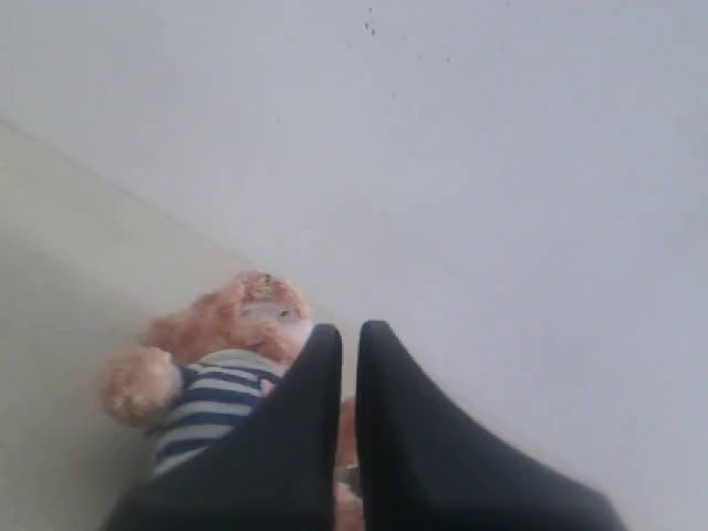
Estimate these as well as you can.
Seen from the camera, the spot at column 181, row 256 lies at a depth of 618 mm.
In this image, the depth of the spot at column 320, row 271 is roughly 729 mm.
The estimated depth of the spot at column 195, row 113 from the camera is 624 mm.
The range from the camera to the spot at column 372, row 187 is 679 mm.
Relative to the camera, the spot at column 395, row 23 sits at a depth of 594 mm.
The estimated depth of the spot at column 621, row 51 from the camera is 621 mm.
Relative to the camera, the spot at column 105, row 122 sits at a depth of 623 mm.
